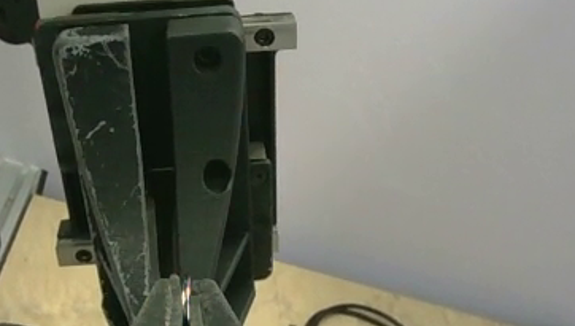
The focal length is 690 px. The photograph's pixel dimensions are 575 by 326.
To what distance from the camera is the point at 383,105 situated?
76.1 cm

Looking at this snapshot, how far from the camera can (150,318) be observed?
0.361 feet

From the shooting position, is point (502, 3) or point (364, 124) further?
point (364, 124)

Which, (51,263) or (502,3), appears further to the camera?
(502,3)

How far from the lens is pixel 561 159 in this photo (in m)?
0.82

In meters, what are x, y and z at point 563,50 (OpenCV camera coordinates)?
(0.282, -0.118, 0.754)

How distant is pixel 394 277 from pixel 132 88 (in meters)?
0.73

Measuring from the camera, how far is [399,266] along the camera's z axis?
0.87 m

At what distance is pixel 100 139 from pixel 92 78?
1.7 cm

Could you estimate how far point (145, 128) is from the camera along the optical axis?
195 millimetres

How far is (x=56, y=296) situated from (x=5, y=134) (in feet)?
0.73

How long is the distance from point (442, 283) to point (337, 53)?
1.113 feet

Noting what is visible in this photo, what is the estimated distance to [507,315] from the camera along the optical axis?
0.93 metres

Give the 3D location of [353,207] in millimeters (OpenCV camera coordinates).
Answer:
(73, 51, 820)

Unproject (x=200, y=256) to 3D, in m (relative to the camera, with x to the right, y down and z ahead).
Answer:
(-0.025, 0.026, 0.193)

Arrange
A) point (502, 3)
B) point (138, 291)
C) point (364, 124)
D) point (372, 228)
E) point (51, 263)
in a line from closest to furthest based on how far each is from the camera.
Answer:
point (138, 291) < point (51, 263) < point (502, 3) < point (364, 124) < point (372, 228)

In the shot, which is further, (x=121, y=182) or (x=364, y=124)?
(x=364, y=124)

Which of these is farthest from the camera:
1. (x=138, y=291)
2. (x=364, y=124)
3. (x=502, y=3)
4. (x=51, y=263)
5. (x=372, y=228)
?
(x=372, y=228)

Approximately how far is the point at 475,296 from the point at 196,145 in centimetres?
77.7

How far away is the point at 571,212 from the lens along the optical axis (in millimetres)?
858

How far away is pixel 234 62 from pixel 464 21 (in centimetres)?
58.2

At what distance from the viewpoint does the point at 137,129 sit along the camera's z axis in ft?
0.63

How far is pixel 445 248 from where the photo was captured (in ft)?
2.83
